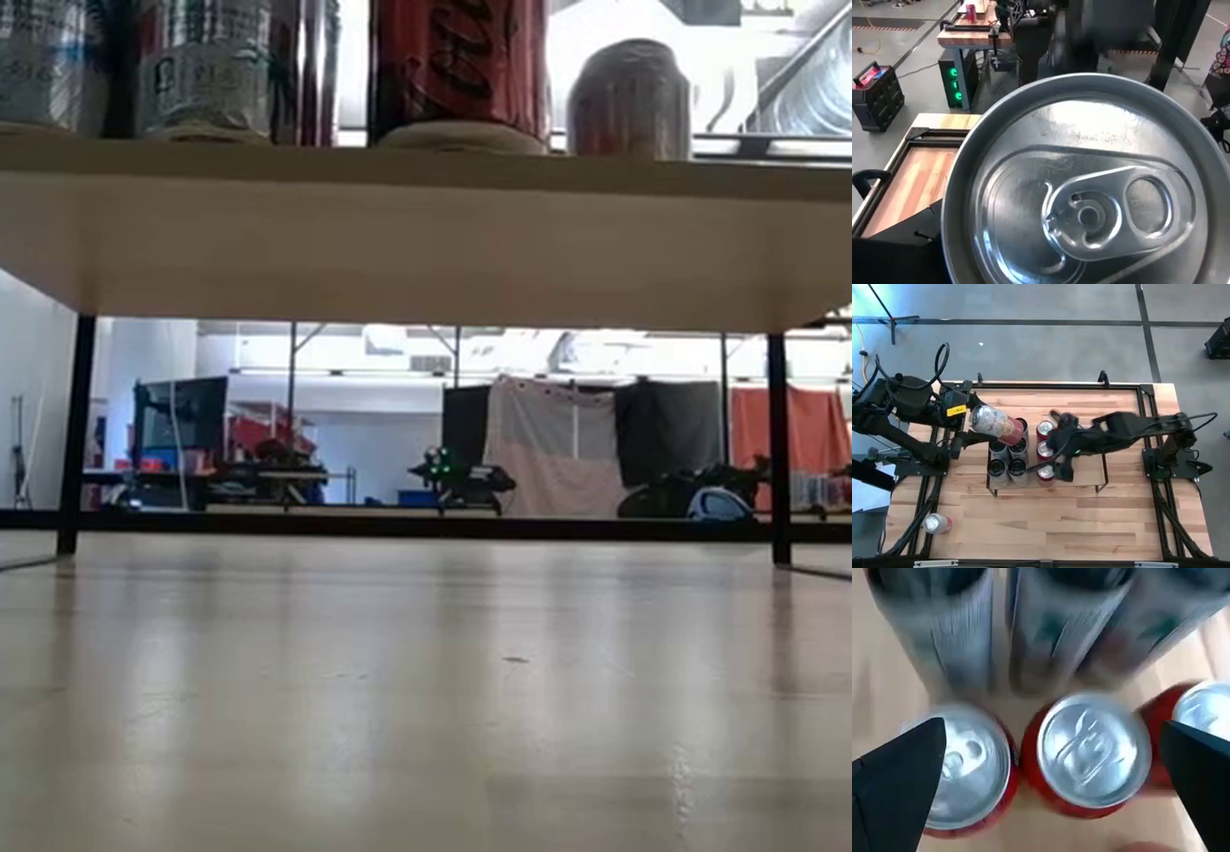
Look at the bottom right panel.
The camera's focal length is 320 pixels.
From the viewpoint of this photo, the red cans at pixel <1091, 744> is 15 cm away.
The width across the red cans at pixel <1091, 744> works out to 6 cm.
